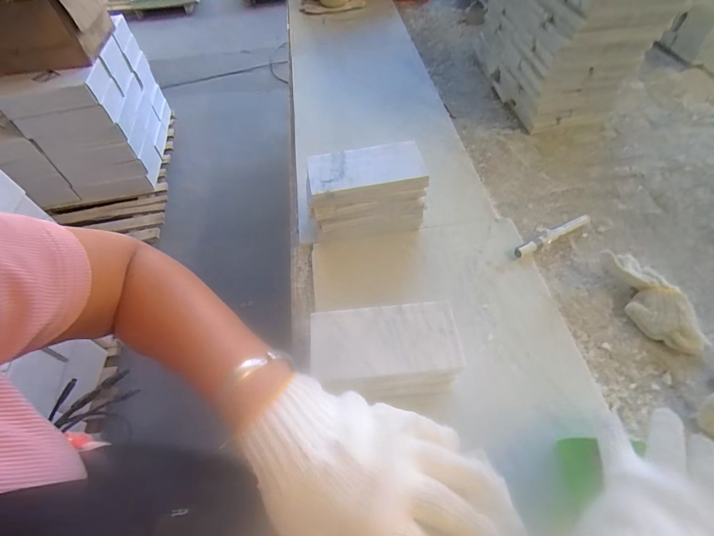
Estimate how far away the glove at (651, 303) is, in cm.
43.8
